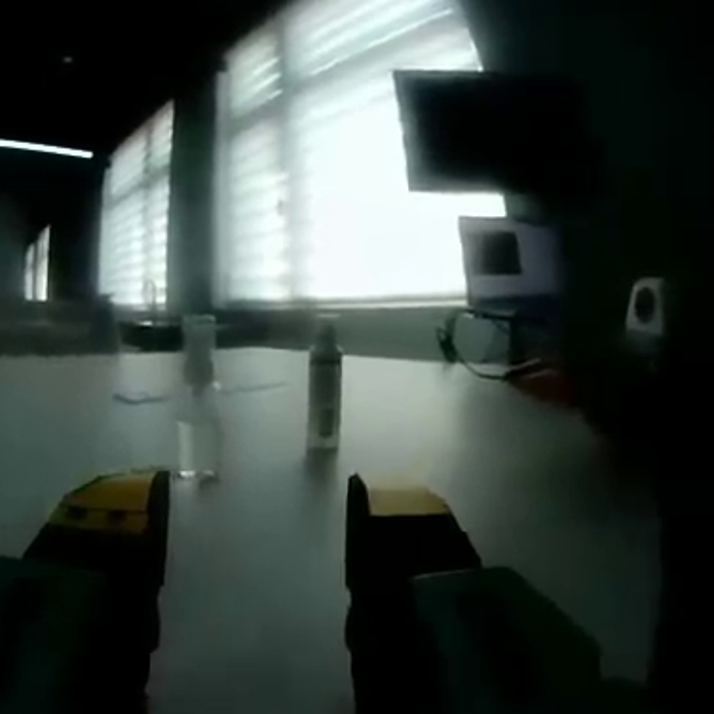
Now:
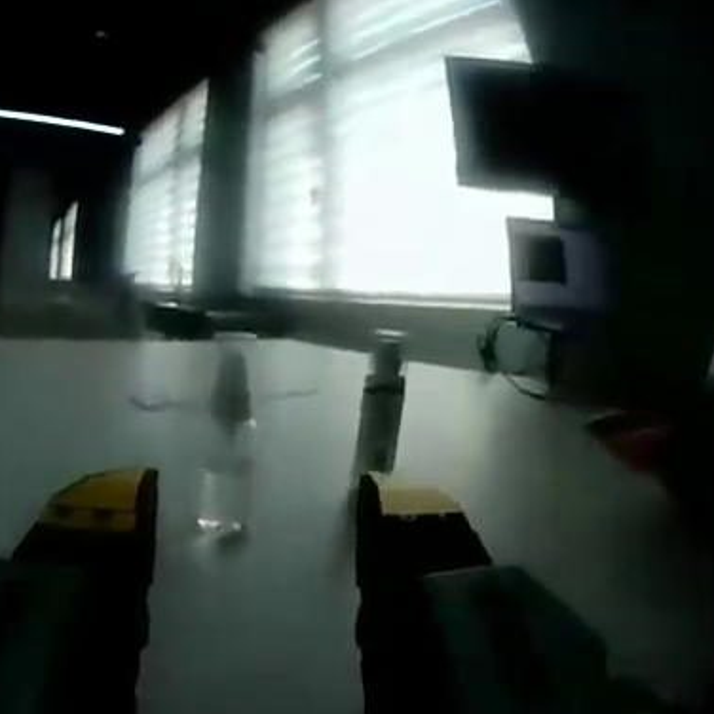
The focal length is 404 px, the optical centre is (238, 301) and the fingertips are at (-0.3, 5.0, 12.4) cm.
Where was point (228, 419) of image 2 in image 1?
[196, 384]
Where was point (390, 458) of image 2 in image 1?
[336, 417]
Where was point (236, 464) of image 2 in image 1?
[205, 418]
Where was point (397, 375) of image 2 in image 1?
[336, 349]
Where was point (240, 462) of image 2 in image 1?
[209, 417]
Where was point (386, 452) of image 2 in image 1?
[332, 412]
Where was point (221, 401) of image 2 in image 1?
[189, 371]
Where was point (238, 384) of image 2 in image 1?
[202, 354]
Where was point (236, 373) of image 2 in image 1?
[201, 346]
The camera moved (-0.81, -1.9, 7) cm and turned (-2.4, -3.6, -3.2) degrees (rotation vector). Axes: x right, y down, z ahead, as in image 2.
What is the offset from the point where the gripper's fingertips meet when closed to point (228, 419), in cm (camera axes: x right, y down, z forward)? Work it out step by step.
Same point in image 1: (196, 384)
Lens distortion: small
Without the rotation = (196, 384) rotated by (2.4, 3.6, 3.2) degrees = (218, 364)
Shift in y = 364 - 419 = -55 px
Pixels from centre = 364 - 301 = 63 px
Depth = (focal length × move down - pixels from centre × move ahead) / shift = (404 × (-1.9) - 63 × 7) / (-55) = (-767.6 - 441) / (-55) = -1208.6 / (-55) = 22.0 cm
Right of the camera ≈ -0.6 cm
Down from the camera ≈ 6.7 cm
From the fingertips = (right, down, depth) - fingertips = (-0.6, 6.7, 22.0) - (-0.3, 5.0, 12.4) = (-0.3, 1.7, 9.6) cm
Would closing now pinch that exact spot? no
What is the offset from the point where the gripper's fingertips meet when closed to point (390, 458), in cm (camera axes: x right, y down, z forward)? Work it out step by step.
Same point in image 1: (336, 417)
Lens distortion: too large to triangulate
Depth ≈ 26.2 cm
Right of the camera ≈ 11.0 cm
Down from the camera ≈ 11.4 cm
From the fingertips = (right, down, depth) - fingertips = (11.0, 11.4, 26.2) - (-0.3, 5.0, 12.4) = (11.3, 6.4, 13.8) cm
Would closing now pinch that exact spot? no
